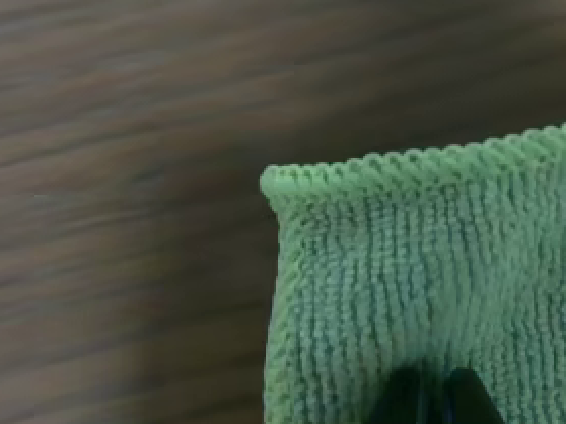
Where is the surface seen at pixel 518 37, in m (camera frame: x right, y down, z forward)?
(0.038, -0.028, 0.101)

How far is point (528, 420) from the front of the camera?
0.321ft

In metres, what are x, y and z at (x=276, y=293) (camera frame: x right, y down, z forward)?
(0.000, 0.012, 0.104)

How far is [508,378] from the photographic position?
0.324 ft

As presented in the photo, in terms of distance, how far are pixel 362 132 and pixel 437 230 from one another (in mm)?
20

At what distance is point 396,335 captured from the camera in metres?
0.099

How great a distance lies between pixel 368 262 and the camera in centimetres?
10.0

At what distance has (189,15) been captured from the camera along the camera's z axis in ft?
0.365

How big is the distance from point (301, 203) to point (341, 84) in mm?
21

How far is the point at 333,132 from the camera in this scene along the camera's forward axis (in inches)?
4.13

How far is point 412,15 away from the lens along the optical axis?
10.5cm

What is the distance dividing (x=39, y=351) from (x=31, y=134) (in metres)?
0.034

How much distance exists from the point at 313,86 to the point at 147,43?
28mm

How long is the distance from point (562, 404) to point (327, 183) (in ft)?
0.164

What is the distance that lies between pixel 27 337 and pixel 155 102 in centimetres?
4.0

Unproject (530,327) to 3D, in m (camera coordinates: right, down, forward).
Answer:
(0.038, 0.018, 0.098)

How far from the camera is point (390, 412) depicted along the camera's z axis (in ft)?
0.255

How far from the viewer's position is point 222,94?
4.29 inches
